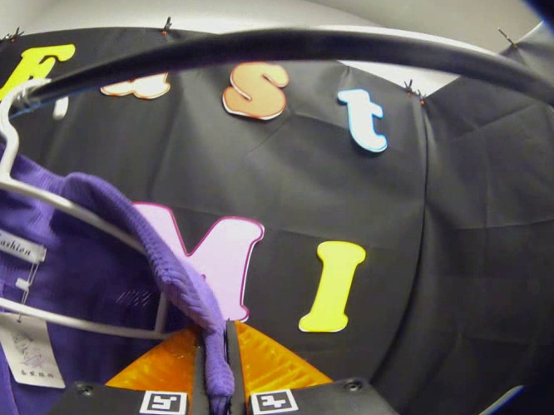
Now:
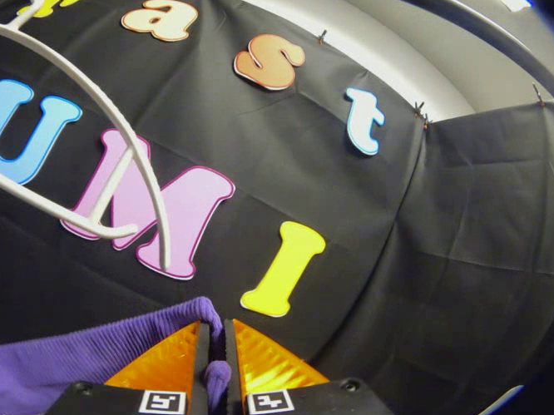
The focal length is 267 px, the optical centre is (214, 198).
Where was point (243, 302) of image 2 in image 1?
[301, 326]
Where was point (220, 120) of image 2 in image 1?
[229, 163]
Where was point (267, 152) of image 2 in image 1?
[283, 182]
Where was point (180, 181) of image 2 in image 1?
[210, 238]
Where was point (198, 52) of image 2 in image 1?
[186, 102]
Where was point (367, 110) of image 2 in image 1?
[363, 107]
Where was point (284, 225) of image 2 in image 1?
[321, 247]
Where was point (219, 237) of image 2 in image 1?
[262, 277]
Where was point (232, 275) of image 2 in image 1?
[285, 306]
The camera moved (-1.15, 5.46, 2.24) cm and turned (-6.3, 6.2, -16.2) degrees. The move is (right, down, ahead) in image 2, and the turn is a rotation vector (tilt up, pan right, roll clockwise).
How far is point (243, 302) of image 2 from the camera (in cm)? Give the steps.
Same point in image 1: (301, 326)
Lens distortion: too large to triangulate
Estimated depth ≈ 63.2 cm
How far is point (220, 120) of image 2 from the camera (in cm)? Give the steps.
Same point in image 1: (229, 163)
Lens distortion: too large to triangulate
Estimated depth ≈ 65.5 cm
